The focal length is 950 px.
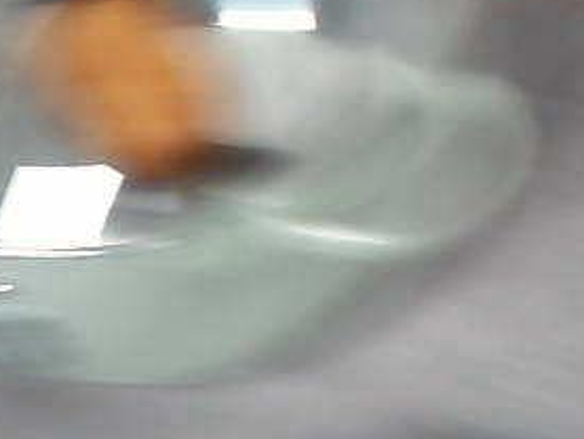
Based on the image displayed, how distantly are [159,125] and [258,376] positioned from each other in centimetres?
11.1

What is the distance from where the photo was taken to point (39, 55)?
0.421m

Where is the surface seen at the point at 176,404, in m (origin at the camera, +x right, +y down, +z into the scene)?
(-0.048, 0.077, 0.392)

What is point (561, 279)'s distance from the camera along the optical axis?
39.0 centimetres

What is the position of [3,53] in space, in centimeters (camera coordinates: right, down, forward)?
(-12.4, -7.1, 41.8)

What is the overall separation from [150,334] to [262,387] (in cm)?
7.5

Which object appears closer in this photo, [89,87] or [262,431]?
[89,87]

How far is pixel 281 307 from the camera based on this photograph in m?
0.352

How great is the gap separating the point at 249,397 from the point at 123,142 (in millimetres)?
116

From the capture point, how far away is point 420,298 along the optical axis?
0.396m

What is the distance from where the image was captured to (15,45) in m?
0.419

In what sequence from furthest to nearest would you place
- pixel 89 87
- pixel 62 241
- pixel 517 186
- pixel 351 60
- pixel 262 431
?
pixel 517 186 → pixel 262 431 → pixel 89 87 → pixel 351 60 → pixel 62 241

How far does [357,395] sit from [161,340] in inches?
3.51

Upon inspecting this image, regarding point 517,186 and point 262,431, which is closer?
point 262,431

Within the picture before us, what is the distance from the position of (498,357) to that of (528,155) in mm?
95

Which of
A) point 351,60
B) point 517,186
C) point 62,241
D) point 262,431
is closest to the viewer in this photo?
point 62,241

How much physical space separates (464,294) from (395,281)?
30mm

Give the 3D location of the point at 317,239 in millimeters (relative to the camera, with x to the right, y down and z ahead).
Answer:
(8, 6, 287)

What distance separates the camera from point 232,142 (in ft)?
0.922

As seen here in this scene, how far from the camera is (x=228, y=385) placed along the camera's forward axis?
391mm

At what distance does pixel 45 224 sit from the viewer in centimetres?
28.1

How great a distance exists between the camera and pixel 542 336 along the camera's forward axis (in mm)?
380

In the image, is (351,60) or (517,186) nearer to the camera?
(351,60)
